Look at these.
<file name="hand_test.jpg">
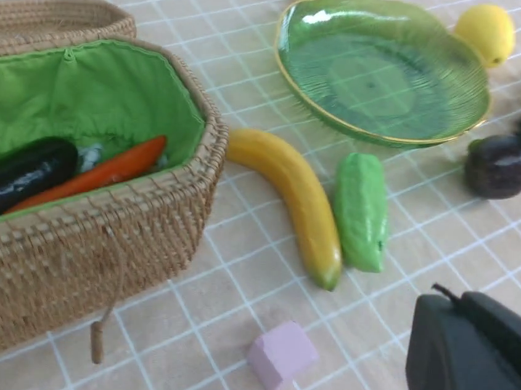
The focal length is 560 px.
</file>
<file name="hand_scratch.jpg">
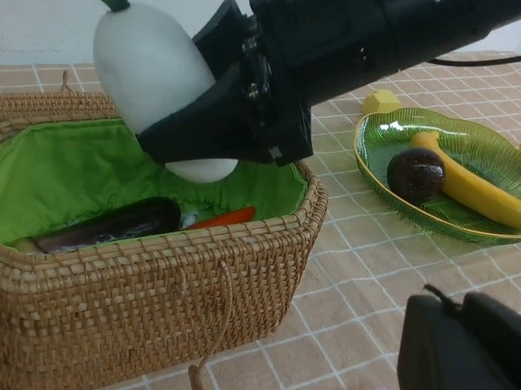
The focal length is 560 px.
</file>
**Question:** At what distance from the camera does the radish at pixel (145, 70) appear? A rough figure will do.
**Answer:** I'd estimate 13 in.

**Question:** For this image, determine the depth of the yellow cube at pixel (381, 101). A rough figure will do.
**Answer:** Approximately 30 in.

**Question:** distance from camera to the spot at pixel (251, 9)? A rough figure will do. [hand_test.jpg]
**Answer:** Close to 28 in.

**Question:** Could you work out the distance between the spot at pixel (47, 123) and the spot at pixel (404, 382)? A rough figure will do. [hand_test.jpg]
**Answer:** That's roughly 14 in.

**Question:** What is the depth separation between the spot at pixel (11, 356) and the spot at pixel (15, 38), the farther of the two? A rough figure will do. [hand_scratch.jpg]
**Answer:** 14 in behind.

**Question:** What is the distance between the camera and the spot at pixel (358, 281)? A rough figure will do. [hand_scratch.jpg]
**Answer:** Maybe 22 in.

